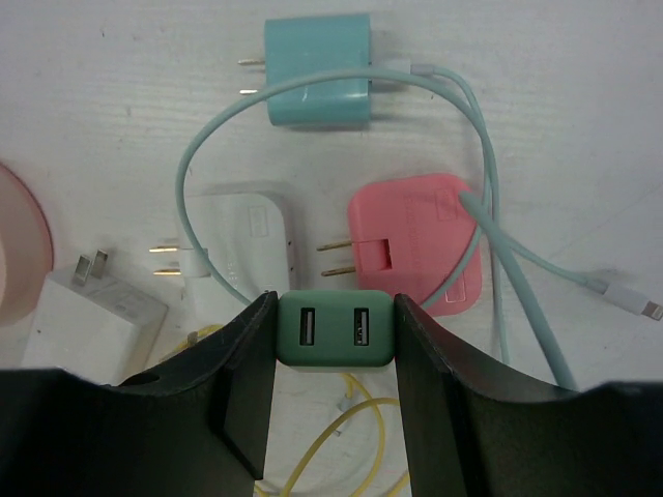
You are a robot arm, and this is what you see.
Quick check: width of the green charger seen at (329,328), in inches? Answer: 1.0 in.
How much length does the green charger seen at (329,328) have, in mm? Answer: 38 mm.
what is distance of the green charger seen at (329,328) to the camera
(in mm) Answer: 133 mm.
